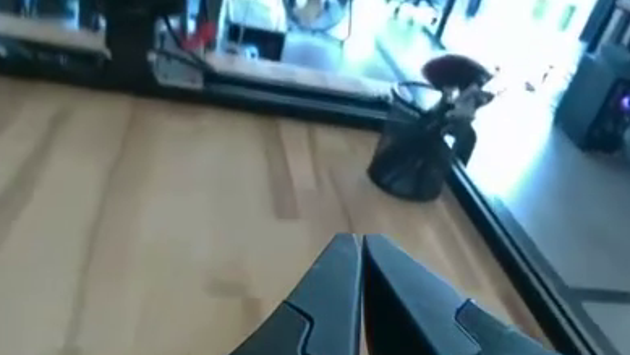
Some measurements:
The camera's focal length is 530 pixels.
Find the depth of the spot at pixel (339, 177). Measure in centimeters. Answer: 54.9cm
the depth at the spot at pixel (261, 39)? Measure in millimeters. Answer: 2279mm
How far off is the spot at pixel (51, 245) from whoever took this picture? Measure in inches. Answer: 14.6in
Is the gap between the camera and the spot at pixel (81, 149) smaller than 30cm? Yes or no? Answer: no
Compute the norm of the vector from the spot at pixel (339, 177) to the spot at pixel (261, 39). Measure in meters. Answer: 1.847m
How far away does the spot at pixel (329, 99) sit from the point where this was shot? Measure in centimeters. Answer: 67.7cm
